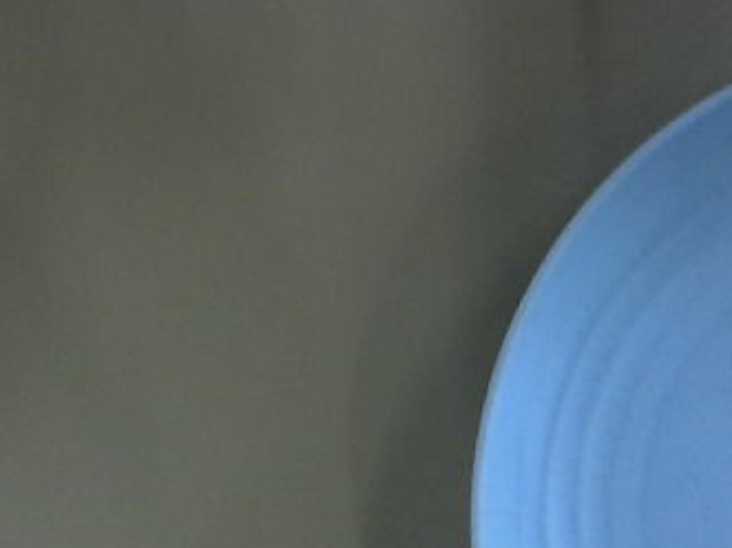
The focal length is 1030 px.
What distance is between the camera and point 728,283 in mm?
263

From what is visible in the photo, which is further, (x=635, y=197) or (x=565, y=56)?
(x=565, y=56)

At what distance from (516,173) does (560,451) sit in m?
0.071

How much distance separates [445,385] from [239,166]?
0.251 ft

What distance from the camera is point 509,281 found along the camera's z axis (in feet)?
0.868

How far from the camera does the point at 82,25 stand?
26.6 cm

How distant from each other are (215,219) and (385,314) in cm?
5.0

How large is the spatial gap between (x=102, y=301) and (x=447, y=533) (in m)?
0.105

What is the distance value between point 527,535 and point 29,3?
0.184 meters

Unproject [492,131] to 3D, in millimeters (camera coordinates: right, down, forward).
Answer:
(32, -36, 268)

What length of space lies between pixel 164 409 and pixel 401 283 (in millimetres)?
68

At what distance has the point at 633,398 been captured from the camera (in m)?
0.258

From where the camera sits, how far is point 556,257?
24.1 cm

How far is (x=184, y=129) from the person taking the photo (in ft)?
0.867

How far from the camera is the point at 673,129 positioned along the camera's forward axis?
0.244 metres

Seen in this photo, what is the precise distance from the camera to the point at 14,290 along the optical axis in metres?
0.258

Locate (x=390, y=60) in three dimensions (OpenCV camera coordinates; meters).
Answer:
(0.006, -0.055, 0.268)

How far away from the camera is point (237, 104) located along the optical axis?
26.6cm

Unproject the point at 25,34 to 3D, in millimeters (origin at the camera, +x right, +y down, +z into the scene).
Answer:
(-89, -62, 266)
